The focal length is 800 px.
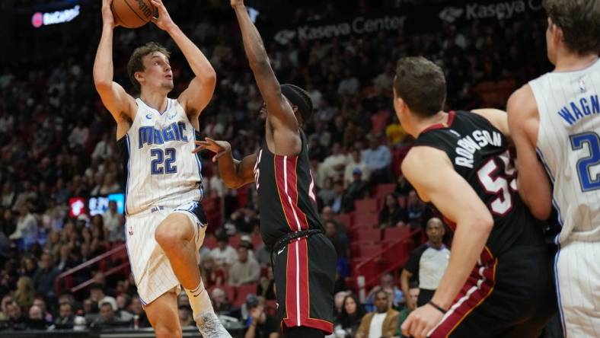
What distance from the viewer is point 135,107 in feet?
19.7

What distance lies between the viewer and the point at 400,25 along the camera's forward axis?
19.2 m

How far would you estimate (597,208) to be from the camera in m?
3.42

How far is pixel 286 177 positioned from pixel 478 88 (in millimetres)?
12053

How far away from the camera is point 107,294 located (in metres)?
15.2

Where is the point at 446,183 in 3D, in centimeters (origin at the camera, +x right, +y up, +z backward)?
(64, -6, -351)

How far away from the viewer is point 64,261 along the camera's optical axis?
16.8m

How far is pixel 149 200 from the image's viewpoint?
5.84 metres

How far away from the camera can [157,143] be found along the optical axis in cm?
588

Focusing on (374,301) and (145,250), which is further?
(374,301)

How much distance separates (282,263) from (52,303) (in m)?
11.6

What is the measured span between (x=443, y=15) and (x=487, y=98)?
9.45ft

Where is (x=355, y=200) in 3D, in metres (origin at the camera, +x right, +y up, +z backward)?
(1.03, -0.58, -14.75)

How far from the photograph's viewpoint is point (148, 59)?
6.20 m

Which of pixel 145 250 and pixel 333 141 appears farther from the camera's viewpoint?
pixel 333 141

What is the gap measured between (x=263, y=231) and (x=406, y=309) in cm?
539

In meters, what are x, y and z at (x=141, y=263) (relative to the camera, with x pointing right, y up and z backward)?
(-1.15, -0.68, -5.77)

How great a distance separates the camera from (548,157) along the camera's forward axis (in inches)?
139

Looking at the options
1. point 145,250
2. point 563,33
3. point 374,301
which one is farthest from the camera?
point 374,301

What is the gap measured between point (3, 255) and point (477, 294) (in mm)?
15915

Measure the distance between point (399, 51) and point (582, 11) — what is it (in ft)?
48.7

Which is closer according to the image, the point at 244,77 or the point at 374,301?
the point at 374,301

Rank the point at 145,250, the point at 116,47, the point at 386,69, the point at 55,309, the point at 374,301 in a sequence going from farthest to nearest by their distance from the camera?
the point at 116,47
the point at 386,69
the point at 55,309
the point at 374,301
the point at 145,250
